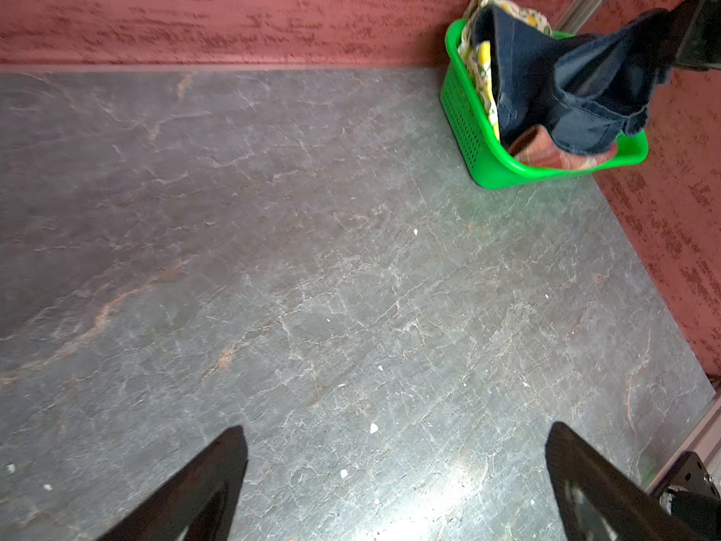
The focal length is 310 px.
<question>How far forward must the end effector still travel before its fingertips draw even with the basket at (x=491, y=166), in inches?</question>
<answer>Approximately 16 inches</answer>
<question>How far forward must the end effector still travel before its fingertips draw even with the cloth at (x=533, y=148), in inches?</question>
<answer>Approximately 15 inches</answer>
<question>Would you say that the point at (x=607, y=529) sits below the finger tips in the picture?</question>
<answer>Yes</answer>
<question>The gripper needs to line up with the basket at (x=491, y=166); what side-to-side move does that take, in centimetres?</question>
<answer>Right: 15 centimetres</answer>
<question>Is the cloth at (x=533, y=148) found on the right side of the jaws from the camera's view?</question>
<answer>Yes</answer>
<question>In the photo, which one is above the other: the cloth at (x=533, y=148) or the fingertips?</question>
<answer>The cloth at (x=533, y=148)</answer>
